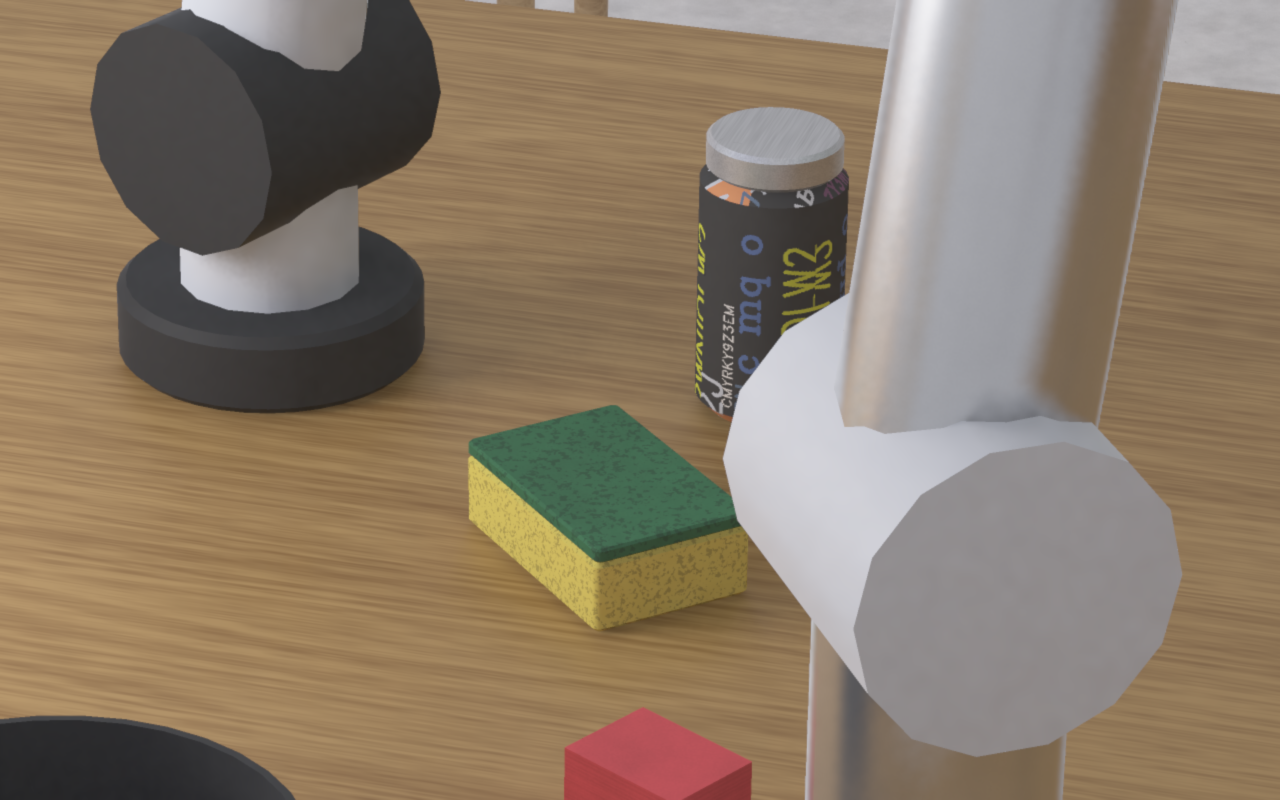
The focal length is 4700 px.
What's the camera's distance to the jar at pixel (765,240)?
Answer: 190 centimeters
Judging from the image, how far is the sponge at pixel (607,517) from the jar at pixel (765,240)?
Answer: 16 centimeters
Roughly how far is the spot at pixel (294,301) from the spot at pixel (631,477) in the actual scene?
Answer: 20 centimeters
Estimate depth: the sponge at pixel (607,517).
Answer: 179 centimeters
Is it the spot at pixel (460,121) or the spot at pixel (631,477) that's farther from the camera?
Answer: the spot at pixel (460,121)
